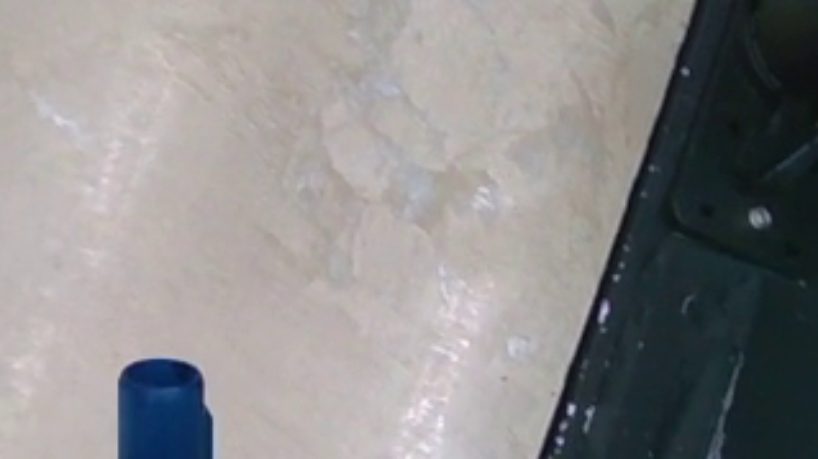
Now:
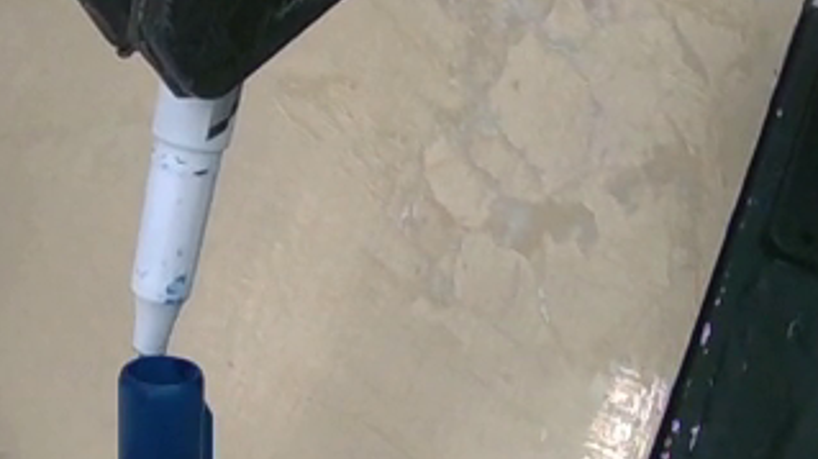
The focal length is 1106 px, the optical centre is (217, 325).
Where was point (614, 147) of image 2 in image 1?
[518, 109]
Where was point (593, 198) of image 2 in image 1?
[496, 165]
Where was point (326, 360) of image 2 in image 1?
[220, 348]
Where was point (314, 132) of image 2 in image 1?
[203, 91]
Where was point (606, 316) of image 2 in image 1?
[506, 294]
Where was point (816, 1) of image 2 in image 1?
out of view
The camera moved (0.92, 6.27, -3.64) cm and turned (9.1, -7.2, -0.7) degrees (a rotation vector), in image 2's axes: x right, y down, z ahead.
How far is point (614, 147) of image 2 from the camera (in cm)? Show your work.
In image 1: (518, 109)
Lens distortion: small
With the camera's turn undone = (518, 109) rotated by (-9.1, 7.2, 0.7) degrees = (668, 287)
Parallax in y = 287 - 147 = 140 px
Pixels from centre = 287 - 325 = -38 px
Depth = (focal length * move down - pixels from centre * move ahead) / parallax = (1106 * 6.27 - (-38) * (-3.64)) / 140 = (6934.62 - 138.32) / 140 = 6796.3 / 140 = 48.5 cm
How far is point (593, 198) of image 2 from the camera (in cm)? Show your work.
In image 1: (496, 165)
Lens distortion: small
With the camera's turn undone = (496, 165) rotated by (-9.1, 7.2, 0.7) degrees = (647, 343)
Parallax in y = 343 - 198 = 145 px
Pixels from centre = 343 - 325 = 18 px
Depth = (focal length * move down - pixels from centre * move ahead) / parallax = (1106 * 6.27 - 18 * (-3.64)) / 145 = (6934.62 - (-65.52)) / 145 = 7000.14 / 145 = 48.3 cm
